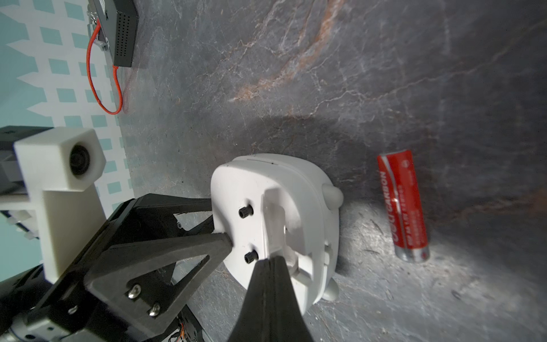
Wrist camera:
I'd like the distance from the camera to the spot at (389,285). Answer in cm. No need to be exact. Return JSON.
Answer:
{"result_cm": 11}
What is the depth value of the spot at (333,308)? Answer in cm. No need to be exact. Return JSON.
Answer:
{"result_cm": 14}
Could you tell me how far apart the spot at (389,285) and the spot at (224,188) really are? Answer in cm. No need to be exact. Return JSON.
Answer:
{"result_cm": 12}
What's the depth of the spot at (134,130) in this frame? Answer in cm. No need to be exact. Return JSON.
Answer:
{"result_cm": 41}
